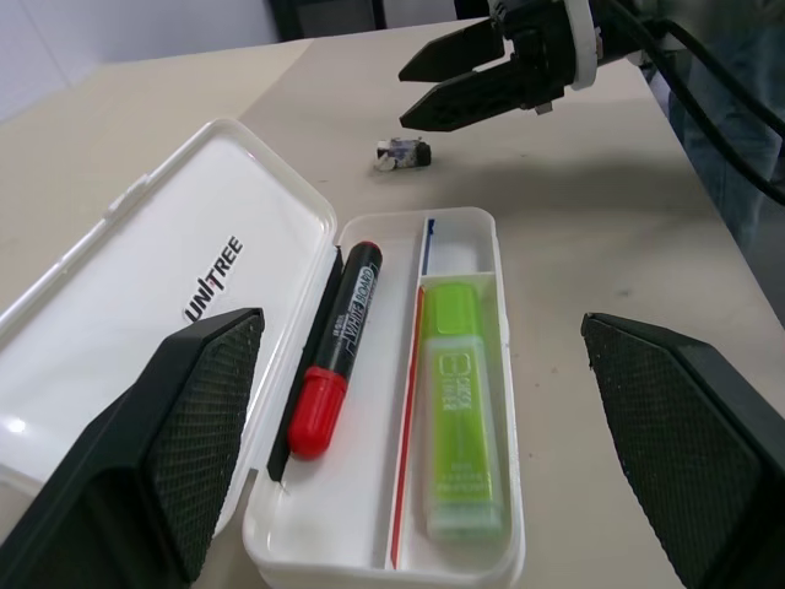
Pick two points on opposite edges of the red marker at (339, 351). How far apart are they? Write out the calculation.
Real size ≈ 1.6 cm
Opposite edges: (320, 345), (355, 356)
Apparent size = √((355 − 320)² + (356 − 345)²) = 37 px
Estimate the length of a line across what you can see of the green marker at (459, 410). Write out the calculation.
Real size ≈ 2.3 cm
Opposite edges: (429, 411), (490, 410)
Apparent size = √((490 − 429)² + (411 − 410)²) = 61 px
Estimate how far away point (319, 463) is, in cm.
18.1
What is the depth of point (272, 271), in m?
0.213
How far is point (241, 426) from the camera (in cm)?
8.8
